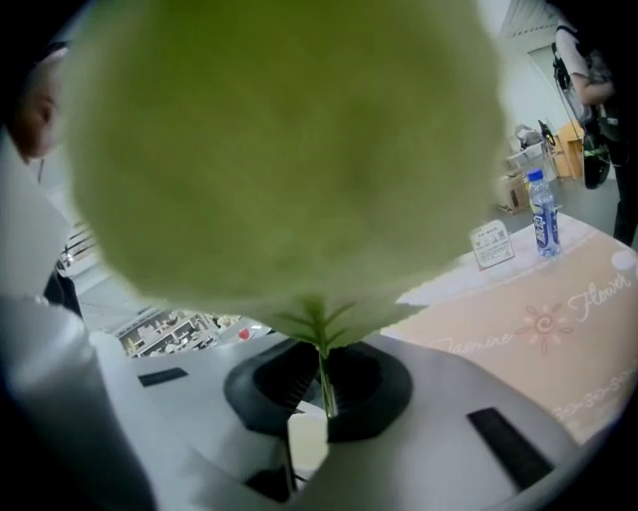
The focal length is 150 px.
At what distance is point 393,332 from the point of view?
13.89 inches

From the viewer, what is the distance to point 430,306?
35.1 centimetres

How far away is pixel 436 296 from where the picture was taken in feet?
1.202

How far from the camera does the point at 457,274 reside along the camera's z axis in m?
0.376

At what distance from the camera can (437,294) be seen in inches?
14.59

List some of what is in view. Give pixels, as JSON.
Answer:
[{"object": "thin green stem", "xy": [323, 370]}]

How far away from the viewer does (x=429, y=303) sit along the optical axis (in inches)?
14.25

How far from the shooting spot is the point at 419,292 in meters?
0.431

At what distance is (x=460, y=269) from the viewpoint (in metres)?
0.384

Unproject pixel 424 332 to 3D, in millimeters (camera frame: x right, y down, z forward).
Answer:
(246, 198, 292)
